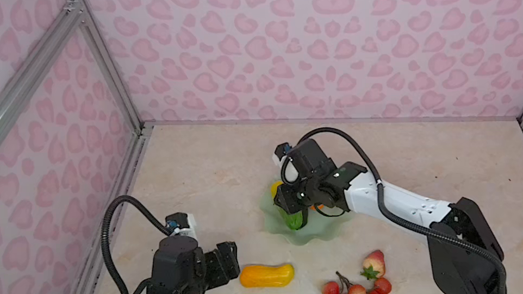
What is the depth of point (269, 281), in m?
0.884
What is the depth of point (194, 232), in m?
0.721
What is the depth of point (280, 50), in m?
1.087
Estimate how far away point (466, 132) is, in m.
1.217
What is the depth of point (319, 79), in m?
1.160
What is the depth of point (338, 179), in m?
0.718
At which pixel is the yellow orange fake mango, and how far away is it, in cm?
(280, 275), 88.8 cm
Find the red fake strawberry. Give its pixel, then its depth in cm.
(373, 264), 89.0 cm
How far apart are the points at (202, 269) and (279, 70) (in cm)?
62.8
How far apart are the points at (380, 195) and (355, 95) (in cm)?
62.7
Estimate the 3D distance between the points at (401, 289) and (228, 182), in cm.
51.6
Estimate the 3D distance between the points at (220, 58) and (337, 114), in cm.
38.8
